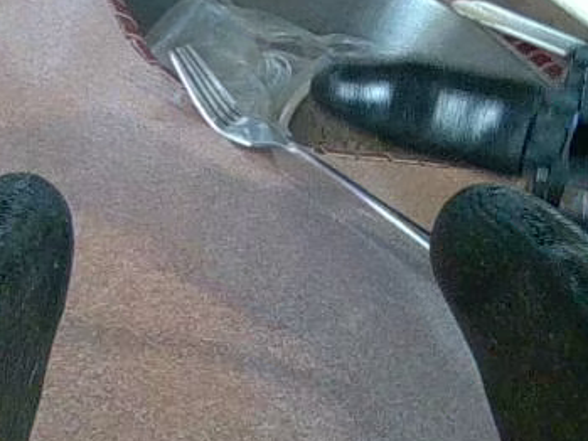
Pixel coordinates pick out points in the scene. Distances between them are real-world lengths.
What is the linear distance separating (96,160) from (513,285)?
15.8cm

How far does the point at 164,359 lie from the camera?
0.559 feet

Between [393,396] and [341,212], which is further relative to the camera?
[341,212]

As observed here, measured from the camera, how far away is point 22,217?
8.3 centimetres

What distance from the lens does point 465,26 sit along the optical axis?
0.611 meters

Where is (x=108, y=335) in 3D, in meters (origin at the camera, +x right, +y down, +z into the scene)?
(-0.046, 0.029, 0.168)

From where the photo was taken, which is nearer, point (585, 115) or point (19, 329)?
point (19, 329)

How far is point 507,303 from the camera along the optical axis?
3.57 inches

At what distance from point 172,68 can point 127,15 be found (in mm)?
47

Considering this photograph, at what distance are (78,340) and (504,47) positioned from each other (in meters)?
0.528

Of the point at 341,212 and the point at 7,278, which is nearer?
the point at 7,278

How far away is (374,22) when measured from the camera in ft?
2.102

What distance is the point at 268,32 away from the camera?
554 mm

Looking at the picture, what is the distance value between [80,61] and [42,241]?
0.192 metres

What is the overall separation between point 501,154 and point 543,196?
0.019 metres

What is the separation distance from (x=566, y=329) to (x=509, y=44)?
56.6 cm

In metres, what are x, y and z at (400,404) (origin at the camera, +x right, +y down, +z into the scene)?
(0.029, 0.051, 0.197)

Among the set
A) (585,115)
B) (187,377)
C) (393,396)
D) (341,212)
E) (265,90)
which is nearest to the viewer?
(187,377)

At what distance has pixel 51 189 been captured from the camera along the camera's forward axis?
0.094 m

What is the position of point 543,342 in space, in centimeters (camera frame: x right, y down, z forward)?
(2.8, 1.4, 8.3)

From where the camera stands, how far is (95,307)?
0.566ft

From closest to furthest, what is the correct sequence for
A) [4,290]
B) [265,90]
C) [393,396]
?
1. [4,290]
2. [393,396]
3. [265,90]

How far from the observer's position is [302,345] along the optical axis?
19.6 cm
